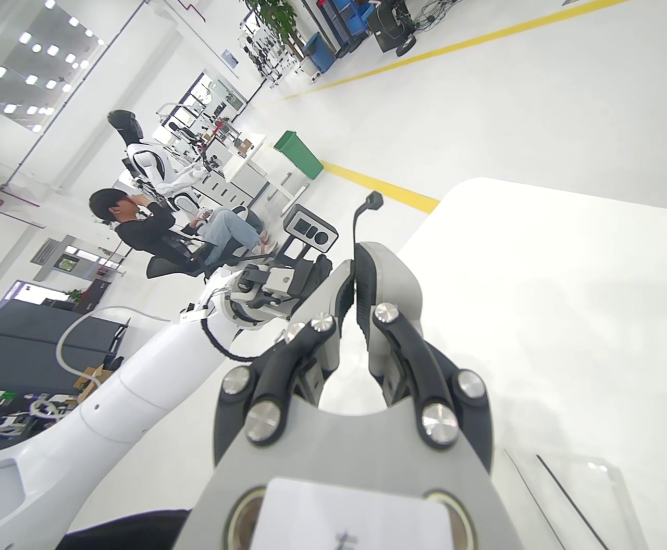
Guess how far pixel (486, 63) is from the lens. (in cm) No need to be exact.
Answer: 172 cm
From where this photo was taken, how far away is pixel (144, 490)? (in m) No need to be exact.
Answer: 1.74 m
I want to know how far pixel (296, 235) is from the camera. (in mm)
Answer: 290 mm
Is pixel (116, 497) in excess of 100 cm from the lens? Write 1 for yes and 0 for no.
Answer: 1
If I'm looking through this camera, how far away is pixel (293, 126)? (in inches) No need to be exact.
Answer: 160 in
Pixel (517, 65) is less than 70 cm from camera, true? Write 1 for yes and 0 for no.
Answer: 0
